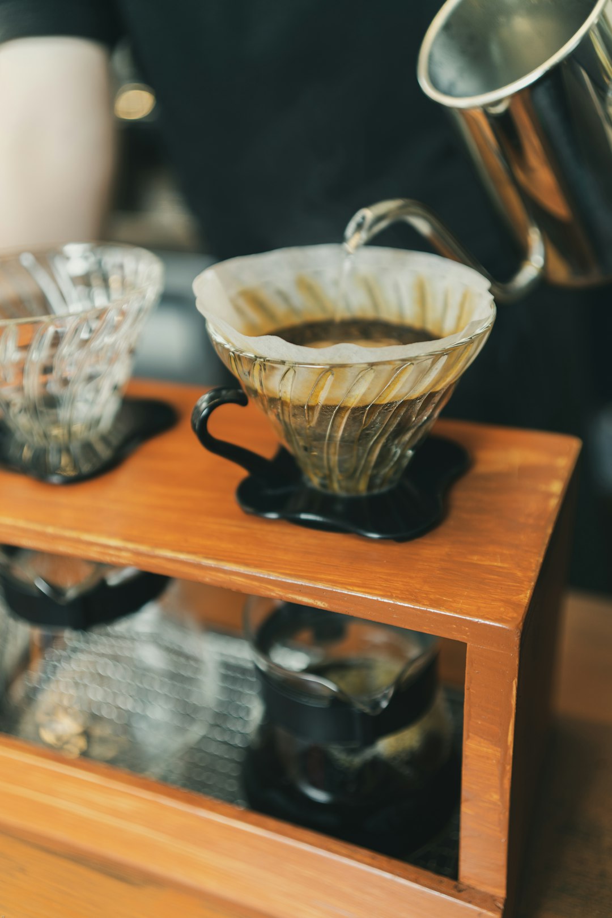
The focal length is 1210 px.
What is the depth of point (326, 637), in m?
0.579
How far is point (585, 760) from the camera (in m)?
0.579
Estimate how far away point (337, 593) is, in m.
0.458
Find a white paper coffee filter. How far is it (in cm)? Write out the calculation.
Pixel: (342, 294)
Edge pixels: (196, 300), (491, 300)
Span in the image = 491 - 196 = 295 px
True span ≈ 12.4 cm
Depth = focal length × true span / span in the image = 1210 × 12.4 / 295 = 50.9 cm
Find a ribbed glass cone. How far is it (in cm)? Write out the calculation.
Pixel: (348, 380)
Edge pixels: (199, 309), (458, 377)
Span in the image = √((458 - 199)² + (377 - 309)²) = 268 px
True span ≈ 10.5 cm
Depth = focal length × true span / span in the image = 1210 × 10.5 / 268 = 47.4 cm
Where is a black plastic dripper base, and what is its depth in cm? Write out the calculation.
Pixel: (362, 510)
Edge pixels: (241, 507), (467, 468)
Span in the image = √((467 - 241)² + (507 - 468)²) = 229 px
True span ≈ 9.4 cm
Depth = focal length × true span / span in the image = 1210 × 9.4 / 229 = 49.7 cm
